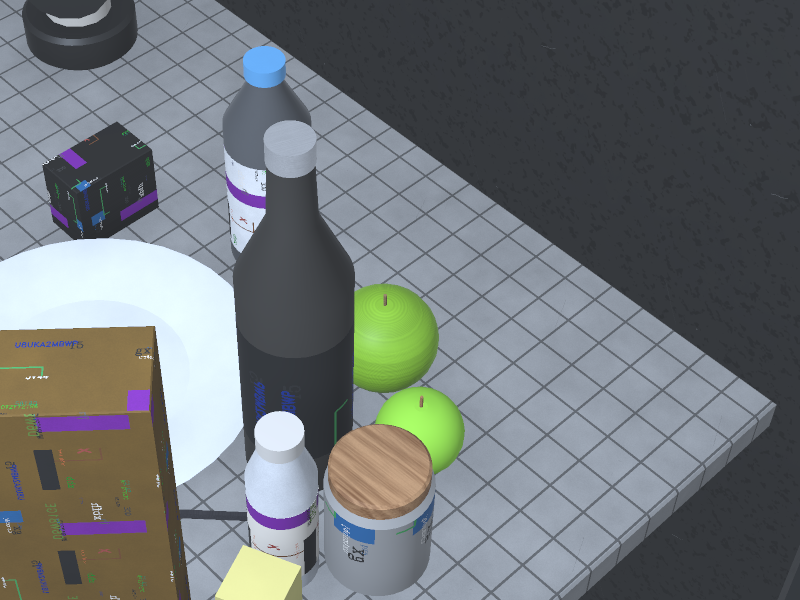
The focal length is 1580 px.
Question: Given the box at [101, 184] and the bottle at [295, 304], return the one farther from the camera.
Answer: The box

Question: Compute the depth of the jar at [378, 509] in camera coordinates. Measure in centimetres.
Answer: Roughly 96.9 cm

Question: Need depth of point [619, 74] from the camera. Measure in centimetres.
Answer: Roughly 131.1 cm

Question: Say how far the bottle at [295, 304] is from the box at [101, 184]. Measure in centimetres.
Answer: Roughly 31.8 cm

